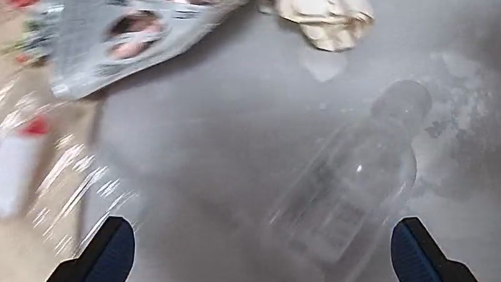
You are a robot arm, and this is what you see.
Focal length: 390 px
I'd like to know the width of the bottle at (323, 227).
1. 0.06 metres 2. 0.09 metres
1.
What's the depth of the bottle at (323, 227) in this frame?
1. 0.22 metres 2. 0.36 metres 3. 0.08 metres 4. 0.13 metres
1.
